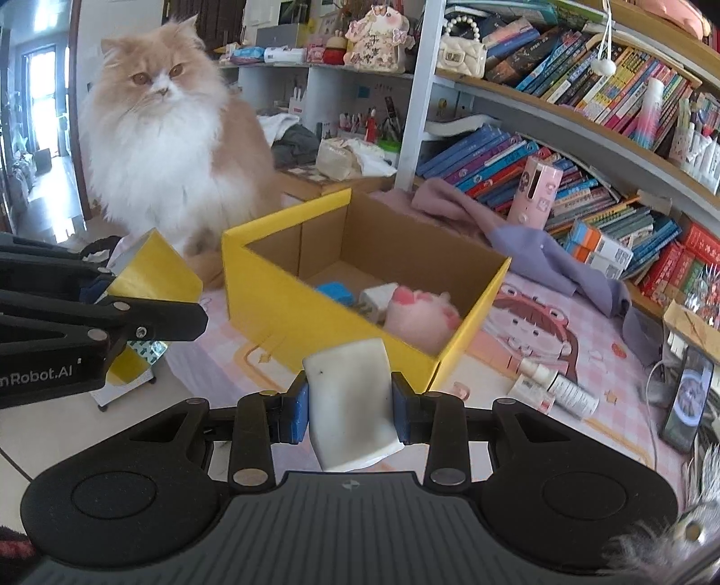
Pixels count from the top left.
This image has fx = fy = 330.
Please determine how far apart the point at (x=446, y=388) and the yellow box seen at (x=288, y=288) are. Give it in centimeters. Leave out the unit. 20.3
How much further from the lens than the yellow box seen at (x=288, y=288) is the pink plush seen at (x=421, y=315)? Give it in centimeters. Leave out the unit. 4.9
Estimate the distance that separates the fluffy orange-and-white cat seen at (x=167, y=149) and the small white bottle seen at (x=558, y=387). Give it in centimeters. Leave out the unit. 52.4
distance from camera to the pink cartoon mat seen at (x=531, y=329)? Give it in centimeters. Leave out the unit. 45.3
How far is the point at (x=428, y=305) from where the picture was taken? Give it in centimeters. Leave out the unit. 33.7
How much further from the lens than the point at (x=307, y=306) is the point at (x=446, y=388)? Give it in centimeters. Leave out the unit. 7.7
